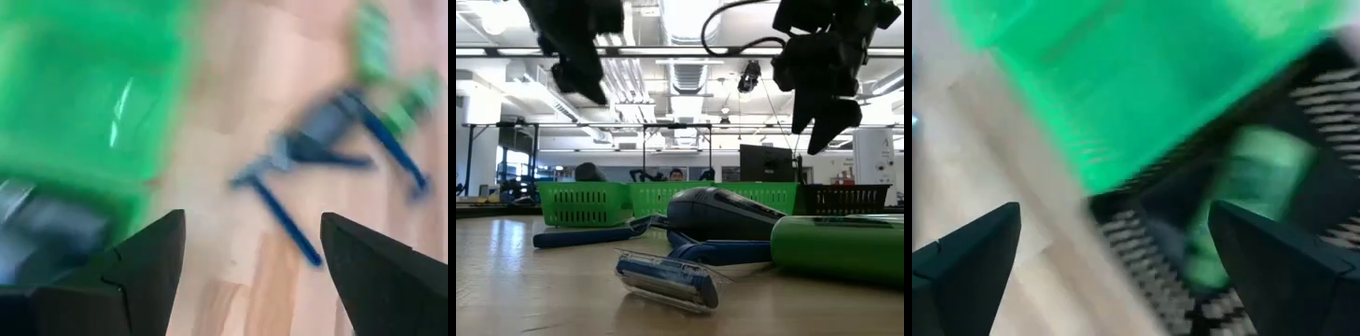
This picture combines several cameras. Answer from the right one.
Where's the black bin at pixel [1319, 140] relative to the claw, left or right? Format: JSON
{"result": "right"}
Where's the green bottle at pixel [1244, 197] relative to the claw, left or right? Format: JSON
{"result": "right"}
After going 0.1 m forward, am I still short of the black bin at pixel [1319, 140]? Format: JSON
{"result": false}
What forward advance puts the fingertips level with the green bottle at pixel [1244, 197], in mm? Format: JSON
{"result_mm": 61}
